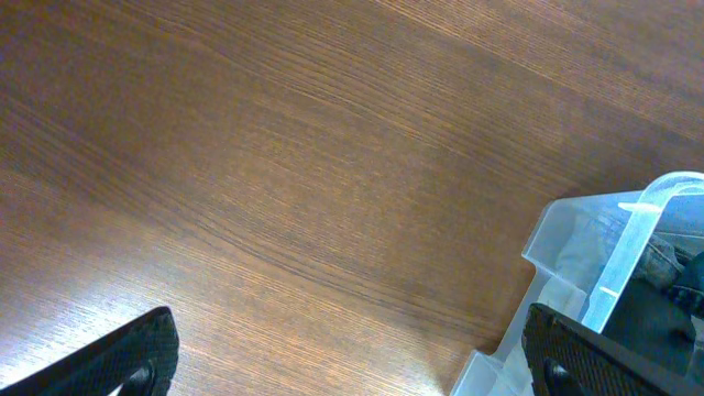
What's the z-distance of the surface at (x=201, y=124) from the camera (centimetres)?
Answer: about 33.9 centimetres
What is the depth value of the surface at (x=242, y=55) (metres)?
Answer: about 0.339 metres
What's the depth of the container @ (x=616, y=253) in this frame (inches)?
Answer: about 8.6 inches
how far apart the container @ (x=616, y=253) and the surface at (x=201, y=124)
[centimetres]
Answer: about 34.6 centimetres
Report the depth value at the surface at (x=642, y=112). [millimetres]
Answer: about 351 millimetres
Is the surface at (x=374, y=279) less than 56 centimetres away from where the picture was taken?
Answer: yep
